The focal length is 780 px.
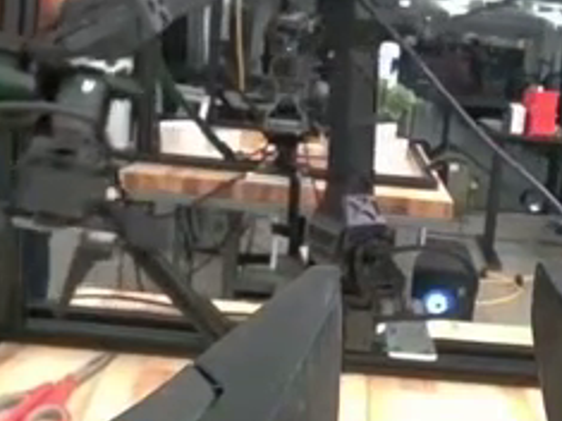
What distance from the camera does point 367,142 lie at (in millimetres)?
769

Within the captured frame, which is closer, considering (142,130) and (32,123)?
(32,123)

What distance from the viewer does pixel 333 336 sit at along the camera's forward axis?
94mm

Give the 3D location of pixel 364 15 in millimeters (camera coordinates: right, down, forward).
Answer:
(80, -184, 727)

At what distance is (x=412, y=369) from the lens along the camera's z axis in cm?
80.5

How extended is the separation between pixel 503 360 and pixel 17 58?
56.0 cm

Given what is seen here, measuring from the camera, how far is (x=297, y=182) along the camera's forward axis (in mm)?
1781

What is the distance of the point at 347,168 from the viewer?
771 millimetres

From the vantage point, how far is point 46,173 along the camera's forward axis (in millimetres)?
614

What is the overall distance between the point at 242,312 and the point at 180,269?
126 mm

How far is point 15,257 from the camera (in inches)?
32.24

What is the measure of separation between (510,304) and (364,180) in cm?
317.9

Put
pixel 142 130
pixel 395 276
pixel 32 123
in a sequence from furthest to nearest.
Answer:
pixel 142 130
pixel 395 276
pixel 32 123

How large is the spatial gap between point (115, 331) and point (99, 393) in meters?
0.120

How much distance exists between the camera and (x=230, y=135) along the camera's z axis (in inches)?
84.23

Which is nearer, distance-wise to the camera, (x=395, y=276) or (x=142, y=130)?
(x=395, y=276)

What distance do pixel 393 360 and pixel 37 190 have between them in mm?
393

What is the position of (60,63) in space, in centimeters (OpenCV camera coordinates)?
(-16.9, -11.6, 63.0)

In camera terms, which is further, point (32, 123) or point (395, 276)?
point (395, 276)

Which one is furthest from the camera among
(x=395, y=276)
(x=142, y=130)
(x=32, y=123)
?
(x=142, y=130)

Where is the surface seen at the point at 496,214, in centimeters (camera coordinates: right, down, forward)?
(136.9, 2.1, 483.9)

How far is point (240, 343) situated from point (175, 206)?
1.803 meters

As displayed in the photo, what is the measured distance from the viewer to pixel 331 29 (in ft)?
2.454
